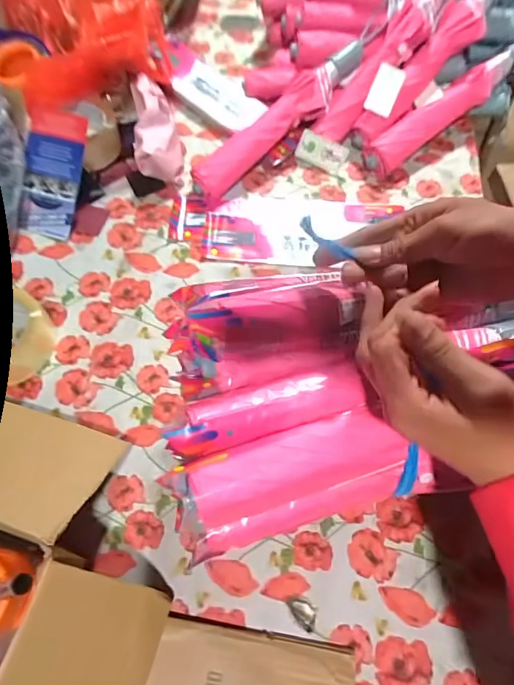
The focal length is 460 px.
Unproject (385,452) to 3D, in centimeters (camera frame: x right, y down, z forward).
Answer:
(10.2, 8.7, 36.1)

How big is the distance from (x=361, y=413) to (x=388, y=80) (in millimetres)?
561

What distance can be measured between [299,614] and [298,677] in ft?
0.162

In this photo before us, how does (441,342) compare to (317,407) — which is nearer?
(441,342)

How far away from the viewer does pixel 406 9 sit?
0.678 meters

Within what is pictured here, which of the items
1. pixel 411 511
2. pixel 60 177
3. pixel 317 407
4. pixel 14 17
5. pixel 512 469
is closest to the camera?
pixel 512 469

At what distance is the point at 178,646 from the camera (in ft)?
1.370

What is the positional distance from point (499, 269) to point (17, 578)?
1.375 feet

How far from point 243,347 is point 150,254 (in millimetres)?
334

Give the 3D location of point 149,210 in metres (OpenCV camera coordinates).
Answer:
(-0.154, -0.188, 0.655)

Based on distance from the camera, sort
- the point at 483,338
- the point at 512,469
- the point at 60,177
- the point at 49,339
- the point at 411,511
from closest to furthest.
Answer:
the point at 512,469
the point at 483,338
the point at 411,511
the point at 49,339
the point at 60,177

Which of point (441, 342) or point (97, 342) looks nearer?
point (441, 342)

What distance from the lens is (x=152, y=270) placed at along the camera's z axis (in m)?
0.619

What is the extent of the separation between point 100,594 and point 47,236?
458 millimetres

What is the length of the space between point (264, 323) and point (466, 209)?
0.529ft

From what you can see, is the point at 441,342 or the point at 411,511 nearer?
the point at 441,342

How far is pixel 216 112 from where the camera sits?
73.1 cm

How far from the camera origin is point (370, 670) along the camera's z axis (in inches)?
16.71

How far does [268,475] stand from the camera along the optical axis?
0.331 m

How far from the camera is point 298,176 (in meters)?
0.701

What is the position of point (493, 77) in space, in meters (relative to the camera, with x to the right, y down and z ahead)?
(0.374, -0.420, 0.726)

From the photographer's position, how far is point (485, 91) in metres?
0.710

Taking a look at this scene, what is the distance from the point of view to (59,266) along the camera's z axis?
61.3 centimetres
